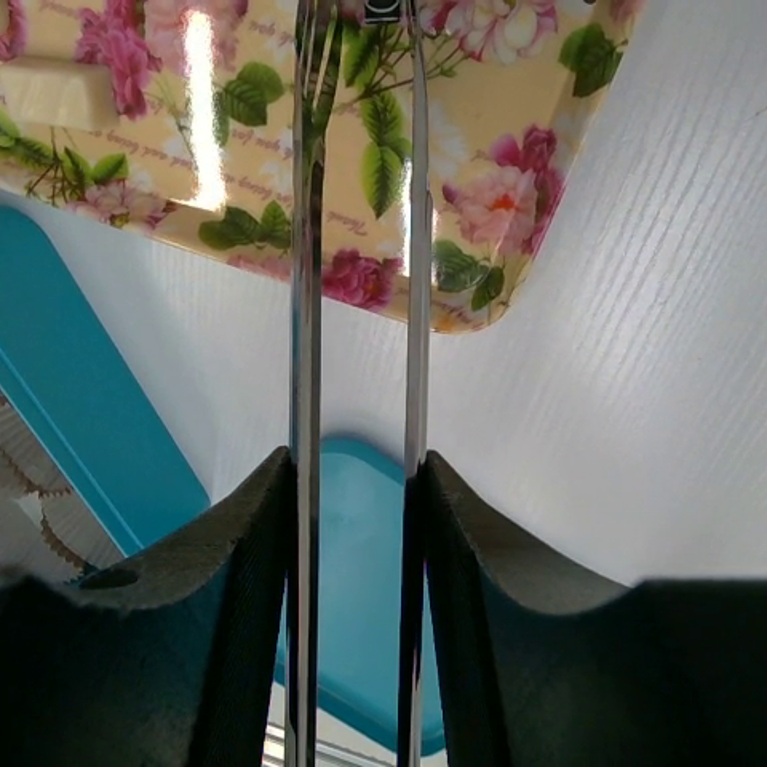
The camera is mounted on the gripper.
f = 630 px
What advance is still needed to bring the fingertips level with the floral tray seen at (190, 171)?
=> 12.3 cm.
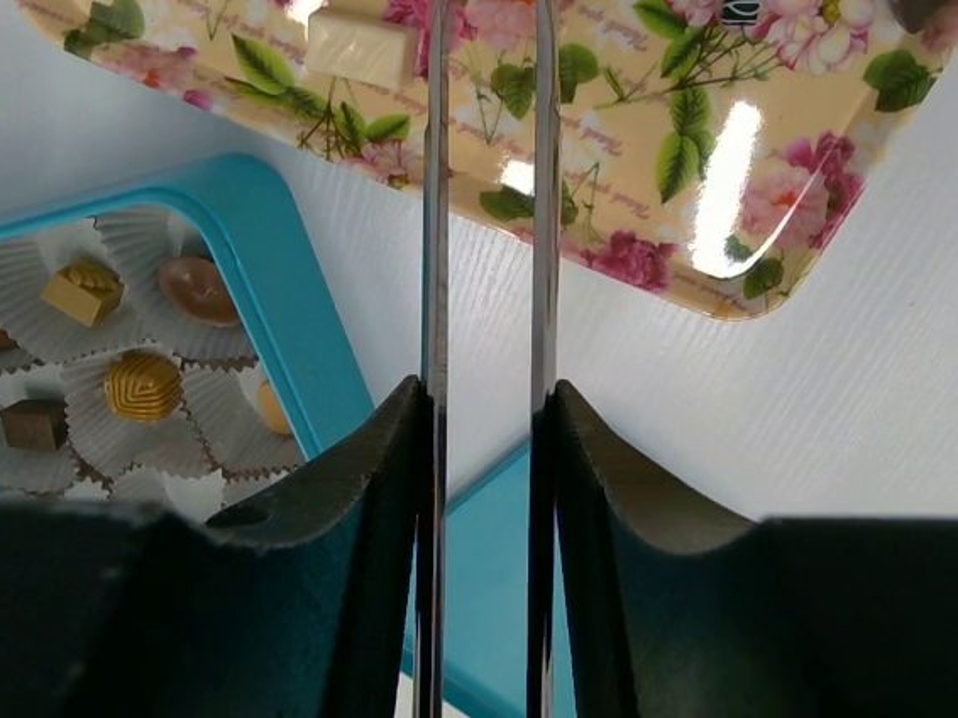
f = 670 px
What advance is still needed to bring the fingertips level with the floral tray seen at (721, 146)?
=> 11.0 cm.
